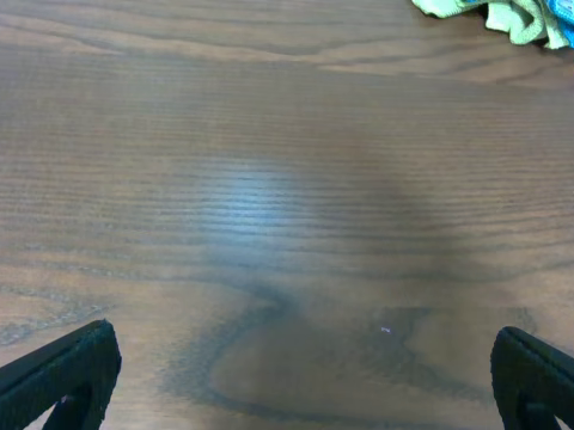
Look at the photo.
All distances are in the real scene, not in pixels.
dist the spot at (459,35) to the spot at (301,147) ... 19.4 cm
foreground pick, the spot at (459,35) vs the spot at (468,118) ... The spot at (468,118)
line length the spot at (81,208) to the spot at (261,117) ... 11.9 cm
camera-to-spot at (81,208) distance ... 21.0 cm
farther item, the spot at (261,117) vs the spot at (500,34) ... The spot at (500,34)
the spot at (12,214) z distance from camera ... 20.5 cm
